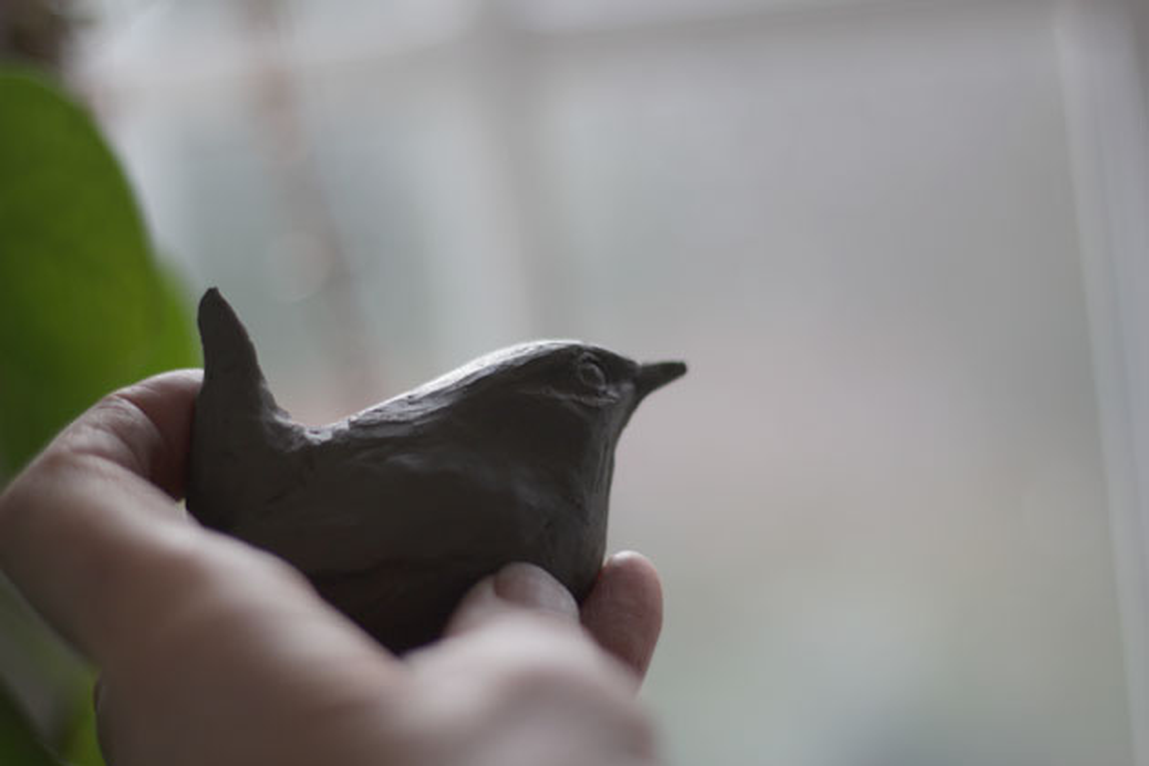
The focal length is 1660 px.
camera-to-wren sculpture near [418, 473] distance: 289 millimeters
